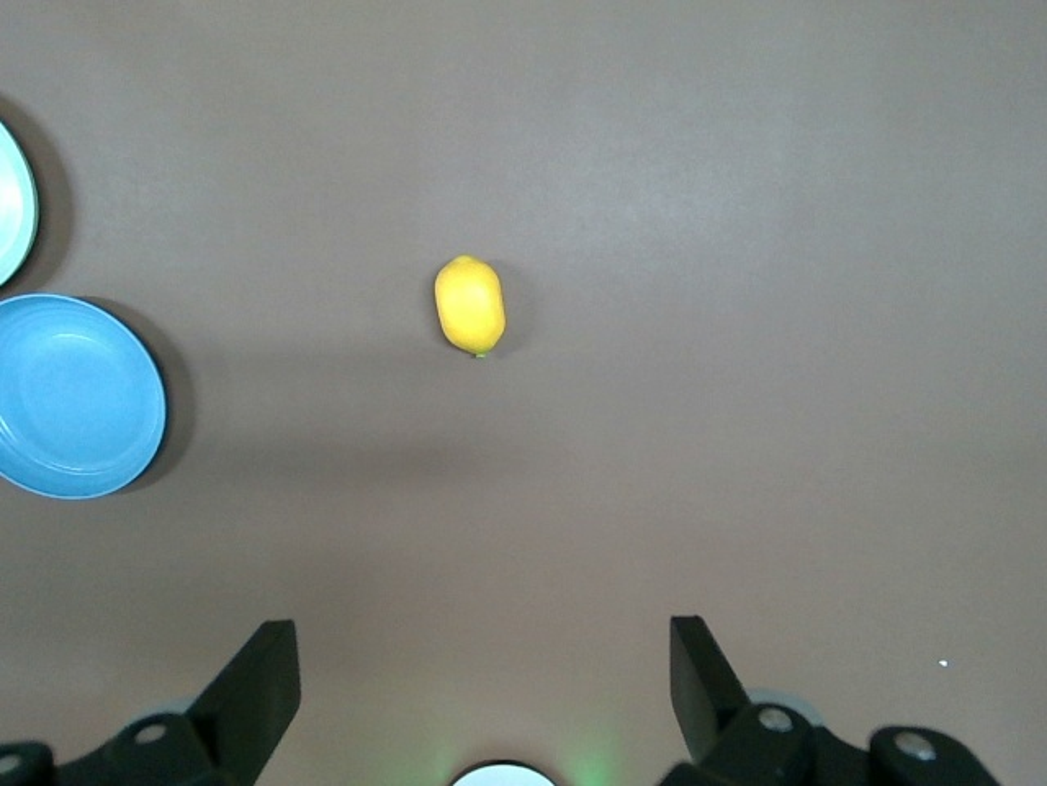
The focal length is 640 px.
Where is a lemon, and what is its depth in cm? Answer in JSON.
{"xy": [470, 307], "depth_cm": 54.9}
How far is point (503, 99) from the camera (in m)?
0.560
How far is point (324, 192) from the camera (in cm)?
57.6
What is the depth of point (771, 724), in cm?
10.3
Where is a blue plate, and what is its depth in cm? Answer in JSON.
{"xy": [82, 385], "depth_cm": 60.1}
